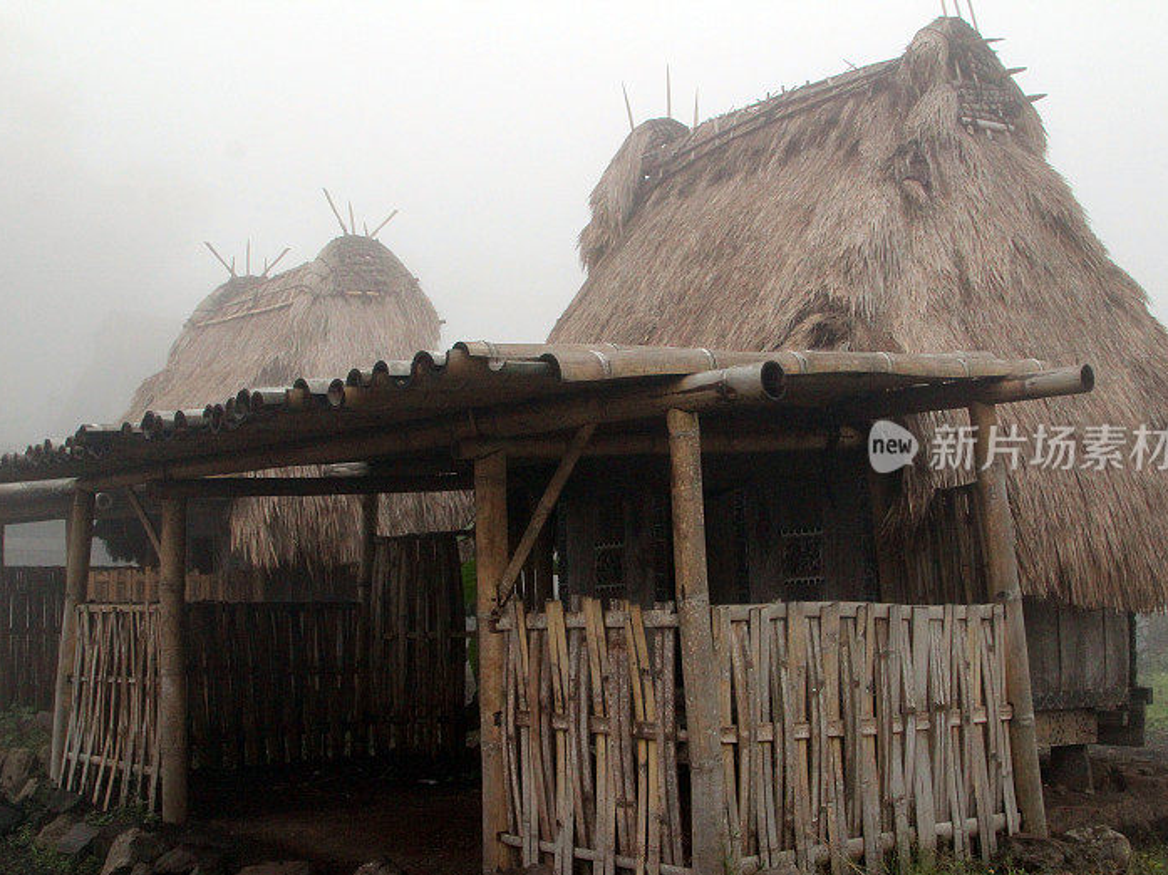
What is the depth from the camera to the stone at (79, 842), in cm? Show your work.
Edges: (54, 839), (97, 839)
Physical size parallel to the image plane: about 26.1 cm
Size in pixels = 97 - 54 = 43 px
Focal length: about 1200 px
Distance = focal length * physical size / size in pixels = 1200 * 26.1 / 43 = 728.4 cm
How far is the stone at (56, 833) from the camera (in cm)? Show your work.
Edges: (34, 839), (75, 839)
Physical size parallel to the image plane: about 26.4 cm
Size in pixels = 75 - 34 = 41 px
Distance = focal length * physical size / size in pixels = 1200 * 26.4 / 41 = 772.7 cm
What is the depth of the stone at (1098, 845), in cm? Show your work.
Edges: (1063, 836), (1133, 854)
Physical size parallel to the image plane: about 34.5 cm
Size in pixels = sqrt((1133 - 1063)^2 + (854 - 836)^2) = 72 px
Distance = focal length * physical size / size in pixels = 1200 * 34.5 / 72 = 575.0 cm
